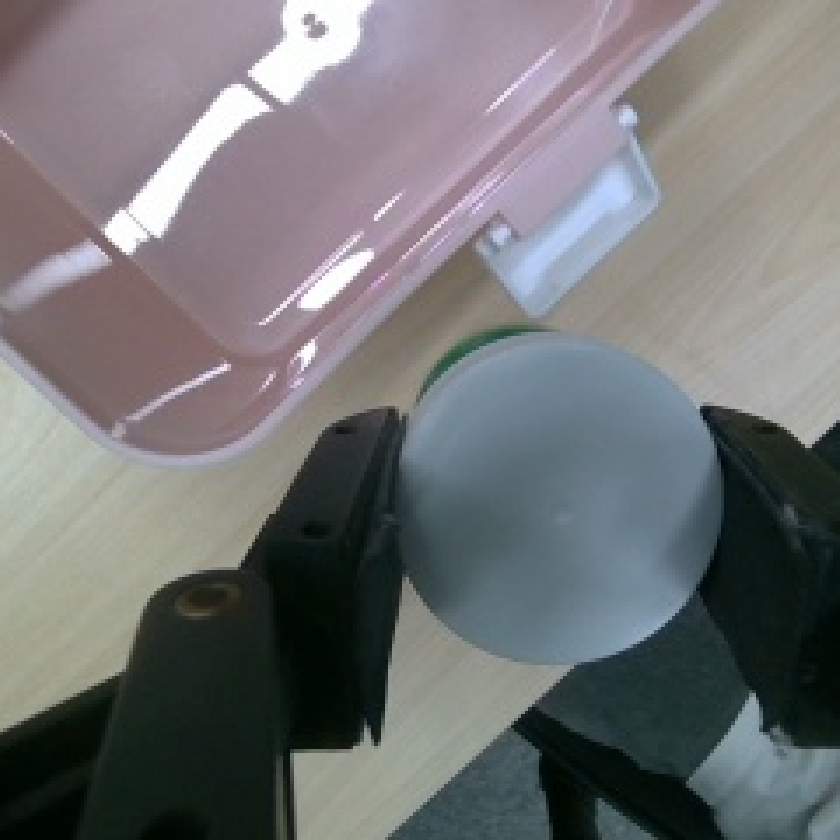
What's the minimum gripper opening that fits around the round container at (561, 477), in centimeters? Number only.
4.0
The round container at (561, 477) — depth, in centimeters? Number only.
9.2
